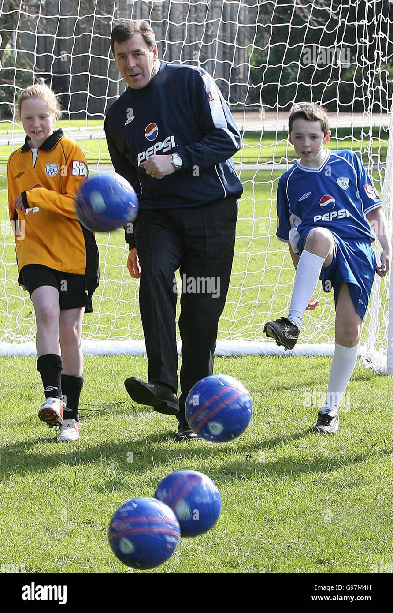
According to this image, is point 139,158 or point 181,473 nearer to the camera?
point 181,473

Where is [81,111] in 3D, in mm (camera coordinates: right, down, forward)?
(-1471, -2492, 18453)

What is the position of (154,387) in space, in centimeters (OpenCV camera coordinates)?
(-21, 41, 727)

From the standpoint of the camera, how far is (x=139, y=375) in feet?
40.1

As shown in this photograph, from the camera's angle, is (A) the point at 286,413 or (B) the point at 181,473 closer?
(B) the point at 181,473

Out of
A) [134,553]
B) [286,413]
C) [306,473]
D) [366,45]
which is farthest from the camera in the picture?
[366,45]

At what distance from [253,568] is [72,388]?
370cm

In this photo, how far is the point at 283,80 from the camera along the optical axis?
36.0 metres

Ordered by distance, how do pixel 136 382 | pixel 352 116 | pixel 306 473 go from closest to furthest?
pixel 136 382
pixel 306 473
pixel 352 116

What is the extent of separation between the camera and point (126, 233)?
9.09 meters

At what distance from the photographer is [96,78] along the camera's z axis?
24.5 metres

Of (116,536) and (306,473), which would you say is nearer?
(116,536)

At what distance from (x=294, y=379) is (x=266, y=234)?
538 inches

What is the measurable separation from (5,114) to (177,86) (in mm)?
20535

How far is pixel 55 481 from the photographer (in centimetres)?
800

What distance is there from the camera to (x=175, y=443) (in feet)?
30.2

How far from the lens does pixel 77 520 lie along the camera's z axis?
7.06 m

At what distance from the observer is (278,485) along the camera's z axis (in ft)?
25.6

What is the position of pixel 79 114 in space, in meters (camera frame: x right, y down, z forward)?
(-1.55, -2.53, 18.95)

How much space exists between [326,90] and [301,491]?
16.9 meters

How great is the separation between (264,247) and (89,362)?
10.0m

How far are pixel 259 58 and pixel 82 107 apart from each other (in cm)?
1129

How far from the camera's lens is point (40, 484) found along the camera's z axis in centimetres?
791
